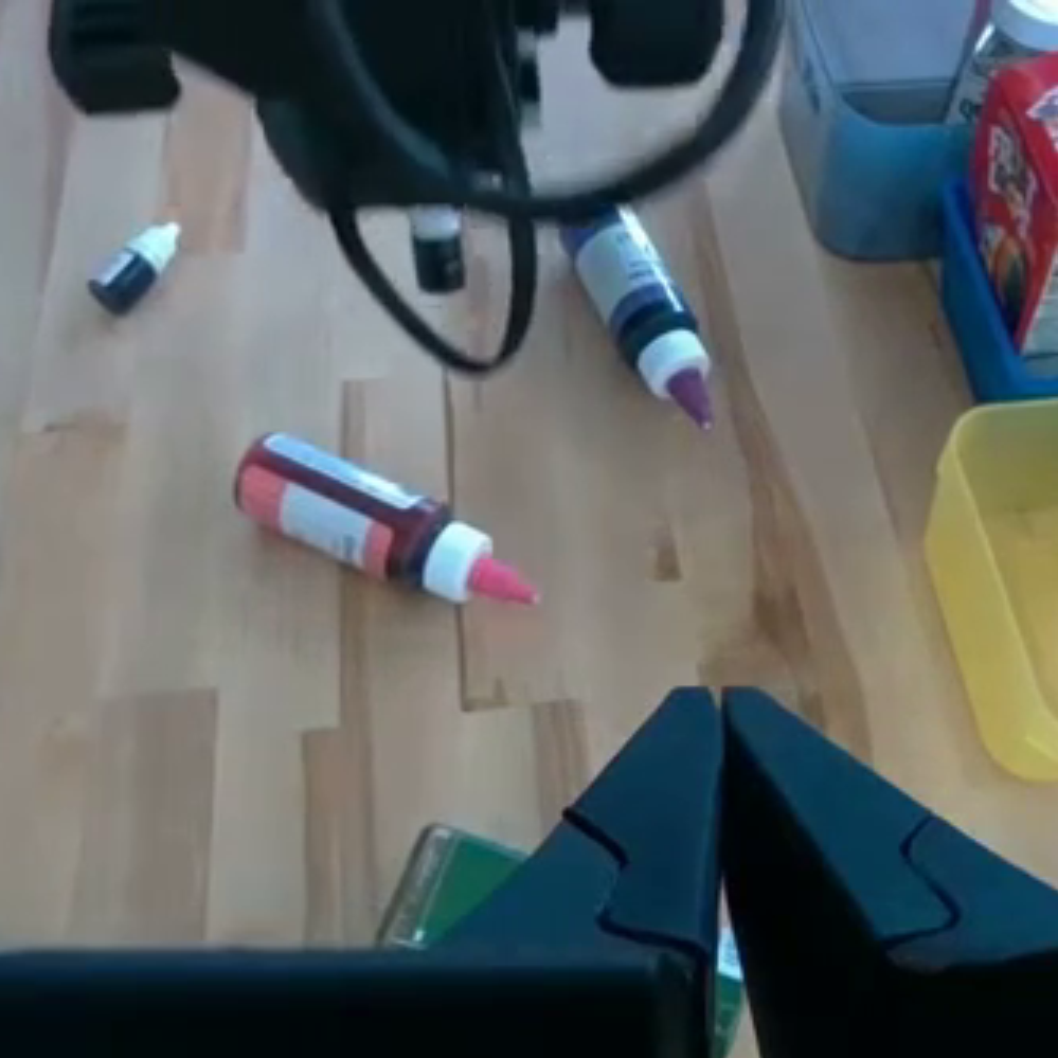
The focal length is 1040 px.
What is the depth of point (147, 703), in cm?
37.0
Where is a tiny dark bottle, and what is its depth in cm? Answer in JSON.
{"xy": [125, 281], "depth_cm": 44.3}
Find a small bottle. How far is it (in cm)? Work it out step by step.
Position in the image: (316, 497)
Edges: (240, 464), (535, 598)
Apparent span = sqrt((535 - 240)**2 + (598 - 464)**2) = 324 px
Real span ~ 11.9 cm
Depth = focal length * real span / apparent span = 1040 * 11.9 / 324 = 38.2 cm
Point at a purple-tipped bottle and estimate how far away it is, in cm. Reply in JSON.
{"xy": [640, 306], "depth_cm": 42.3}
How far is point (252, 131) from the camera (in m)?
0.504
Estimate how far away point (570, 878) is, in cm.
6.6
